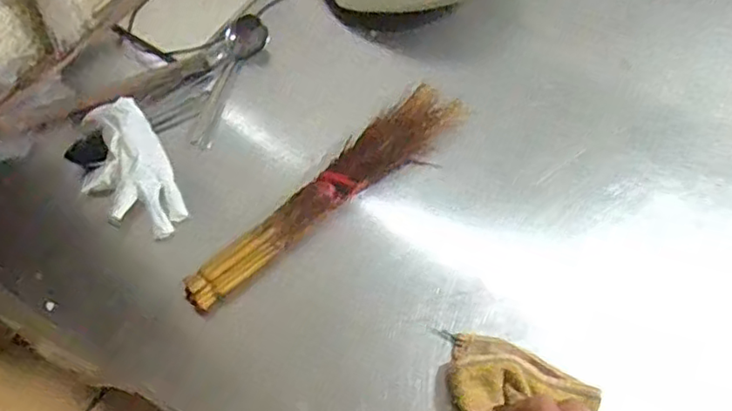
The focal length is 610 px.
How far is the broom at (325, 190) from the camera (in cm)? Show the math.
Opposite edges: (186, 300), (458, 100)
Physical size ≈ 35.3 cm
Size in pixels = √((458 - 186)² + (300 - 100)²) = 338 px
Depth = focal length × physical size / size in pixels = 610 × 35.3 / 338 = 63.7 cm
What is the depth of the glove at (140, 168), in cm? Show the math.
Opposite edges: (95, 108), (161, 239)
Physical size ≈ 15.3 cm
Size in pixels = √((161 - 95)² + (239 - 108)²) = 147 px
Depth = focal length × physical size / size in pixels = 610 × 15.3 / 147 = 63.5 cm
